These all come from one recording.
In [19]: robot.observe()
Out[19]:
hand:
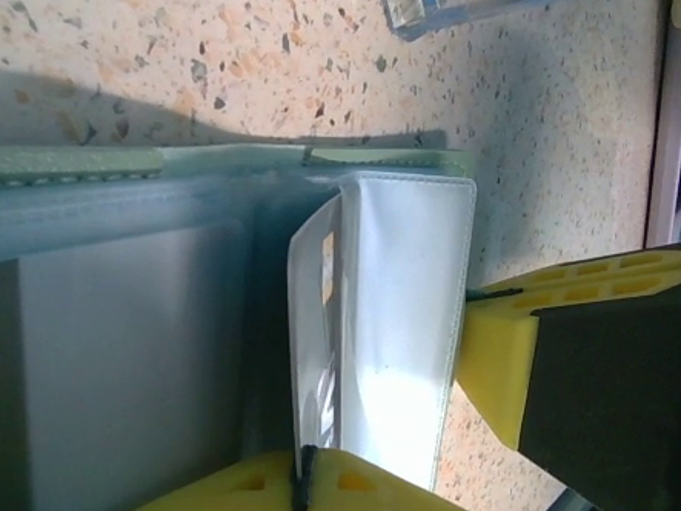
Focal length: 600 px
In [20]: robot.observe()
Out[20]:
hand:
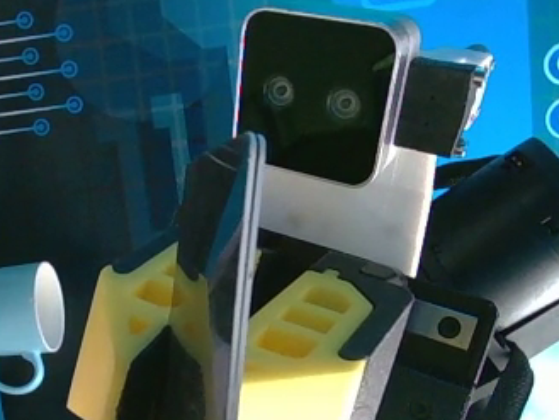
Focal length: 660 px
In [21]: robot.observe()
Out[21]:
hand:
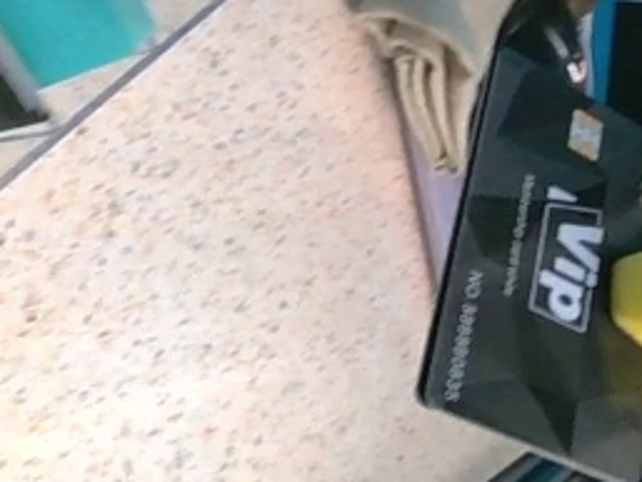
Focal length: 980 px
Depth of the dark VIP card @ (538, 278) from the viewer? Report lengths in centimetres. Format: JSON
{"estimate_cm": 20.0}
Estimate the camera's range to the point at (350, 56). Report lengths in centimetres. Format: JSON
{"estimate_cm": 43.0}
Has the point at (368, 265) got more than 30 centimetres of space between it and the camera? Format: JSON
{"estimate": true}
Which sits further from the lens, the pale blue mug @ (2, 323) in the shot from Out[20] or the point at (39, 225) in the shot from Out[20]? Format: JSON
{"estimate": "point at (39, 225) in the shot from Out[20]"}
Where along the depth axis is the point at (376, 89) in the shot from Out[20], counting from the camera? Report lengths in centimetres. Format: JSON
{"estimate_cm": 17.4}
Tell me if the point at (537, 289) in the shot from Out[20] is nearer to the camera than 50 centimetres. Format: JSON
{"estimate": true}
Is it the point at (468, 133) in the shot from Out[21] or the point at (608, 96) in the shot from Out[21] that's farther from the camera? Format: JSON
{"estimate": "point at (608, 96) in the shot from Out[21]"}
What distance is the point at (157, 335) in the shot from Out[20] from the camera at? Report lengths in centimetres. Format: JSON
{"estimate_cm": 12.2}
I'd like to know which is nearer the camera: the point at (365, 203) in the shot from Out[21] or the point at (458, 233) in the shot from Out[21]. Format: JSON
{"estimate": "point at (458, 233) in the shot from Out[21]"}
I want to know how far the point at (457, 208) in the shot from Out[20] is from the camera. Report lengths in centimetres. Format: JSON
{"estimate_cm": 25.2}
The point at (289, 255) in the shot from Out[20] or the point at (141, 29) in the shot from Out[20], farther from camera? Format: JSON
{"estimate": "point at (141, 29) in the shot from Out[20]"}
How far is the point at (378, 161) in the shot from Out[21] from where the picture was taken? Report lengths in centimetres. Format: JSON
{"estimate_cm": 46.0}
